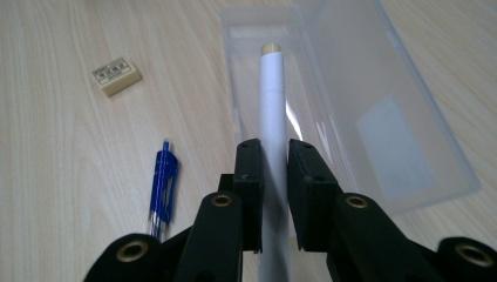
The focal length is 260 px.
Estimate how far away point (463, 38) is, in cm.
27.2
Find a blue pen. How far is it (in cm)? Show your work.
Pixel: (167, 161)
Opposite edges: (153, 189), (174, 192)
Apparent size = √((174 - 153)² + (192 - 189)²) = 21 px
Real size ≈ 1.4 cm
Depth = focal length · real size / apparent size = 260 · 1.4 / 21 = 17.3 cm
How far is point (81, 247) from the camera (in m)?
0.163
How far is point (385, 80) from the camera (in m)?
0.147
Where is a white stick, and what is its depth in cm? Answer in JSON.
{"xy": [274, 256], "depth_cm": 7.9}
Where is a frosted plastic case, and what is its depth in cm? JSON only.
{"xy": [362, 112], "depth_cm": 16.6}
